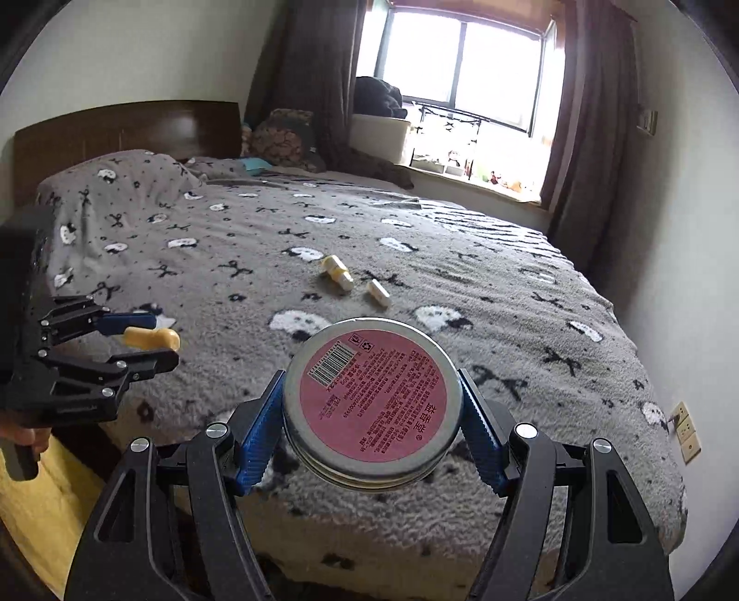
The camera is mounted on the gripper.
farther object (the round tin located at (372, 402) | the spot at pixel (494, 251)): The spot at pixel (494, 251)
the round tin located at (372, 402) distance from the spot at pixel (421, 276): 0.492m
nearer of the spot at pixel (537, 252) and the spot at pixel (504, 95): The spot at pixel (537, 252)
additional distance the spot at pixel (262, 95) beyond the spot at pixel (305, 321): 1.124m
